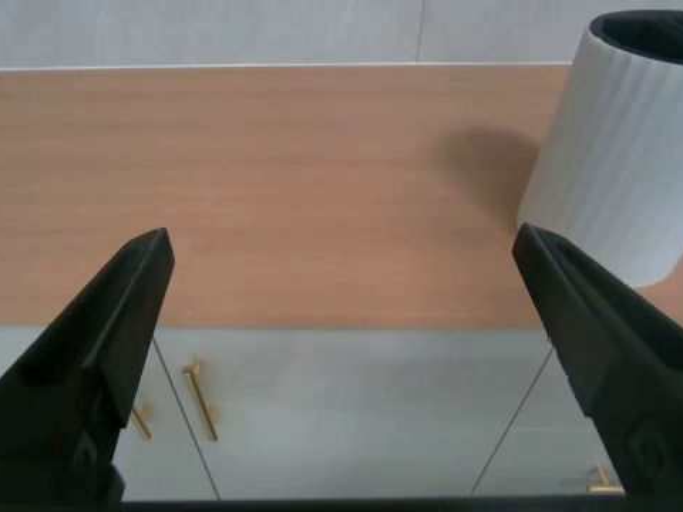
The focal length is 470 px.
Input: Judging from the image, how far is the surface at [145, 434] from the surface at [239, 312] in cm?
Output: 28.3 cm.
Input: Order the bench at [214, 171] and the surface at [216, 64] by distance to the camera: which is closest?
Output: The bench at [214, 171].
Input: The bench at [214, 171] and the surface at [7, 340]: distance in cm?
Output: 29.5 cm.
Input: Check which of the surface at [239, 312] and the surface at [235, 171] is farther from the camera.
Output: The surface at [235, 171].
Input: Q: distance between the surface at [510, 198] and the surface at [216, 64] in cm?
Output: 60.8 cm.
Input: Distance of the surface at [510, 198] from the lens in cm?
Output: 55.3 cm.
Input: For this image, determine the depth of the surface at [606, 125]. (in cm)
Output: 36.1 cm.
